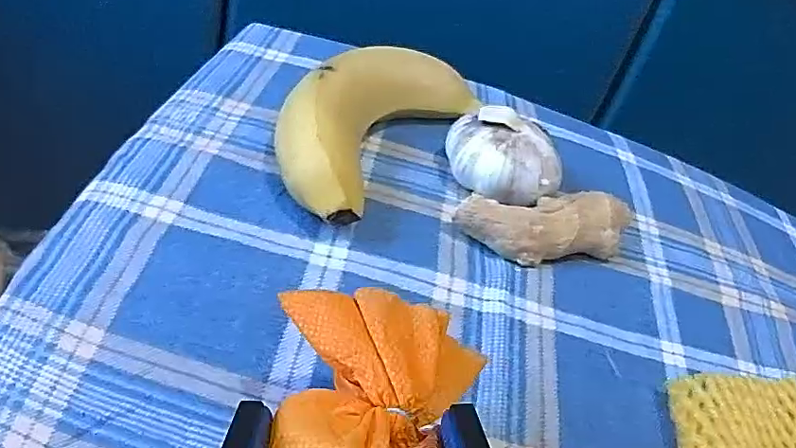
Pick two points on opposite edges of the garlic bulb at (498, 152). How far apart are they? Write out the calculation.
Real size ≈ 5.7 cm
Opposite edges: (449, 128), (560, 184)
Size in pixels = √((560 − 449)² + (184 − 128)²) = 124 px
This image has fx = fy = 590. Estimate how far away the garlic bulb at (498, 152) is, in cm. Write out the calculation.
Depth = focal length × real size ÷ size in pixels = 590 × 5.7 ÷ 124 = 27.1 cm
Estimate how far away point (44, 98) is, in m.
0.48
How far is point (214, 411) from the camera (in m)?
0.17
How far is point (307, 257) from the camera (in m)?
0.22
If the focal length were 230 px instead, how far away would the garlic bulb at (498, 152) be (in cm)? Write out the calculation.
Depth = focal length × real size ÷ size in pixels = 230 × 5.7 ÷ 124 = 10.6 cm
